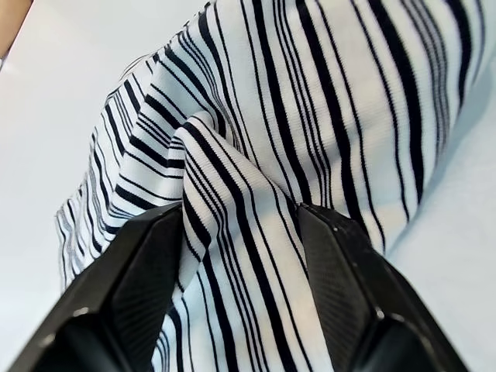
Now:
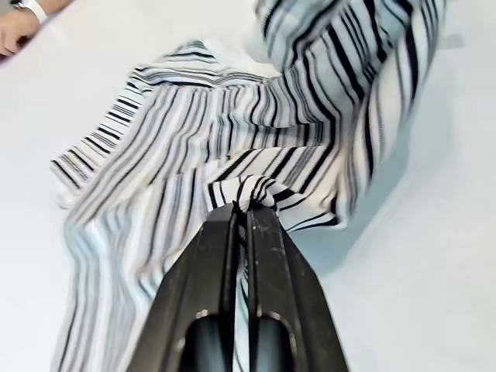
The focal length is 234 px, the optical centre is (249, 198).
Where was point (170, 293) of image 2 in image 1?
on the gripper
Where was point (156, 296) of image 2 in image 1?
on the gripper
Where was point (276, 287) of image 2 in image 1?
on the gripper
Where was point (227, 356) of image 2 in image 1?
on the gripper
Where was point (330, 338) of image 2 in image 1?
on the gripper
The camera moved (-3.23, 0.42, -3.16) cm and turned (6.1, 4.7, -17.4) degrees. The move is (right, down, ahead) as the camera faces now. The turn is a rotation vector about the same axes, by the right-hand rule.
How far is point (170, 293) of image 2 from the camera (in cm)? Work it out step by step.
Same point in image 1: it moves with the camera, so can't triangulate
Estimated depth ~ 5.7 cm
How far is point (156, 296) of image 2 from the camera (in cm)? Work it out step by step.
Same point in image 1: it moves with the camera, so can't triangulate
Estimated depth ~ 5.8 cm
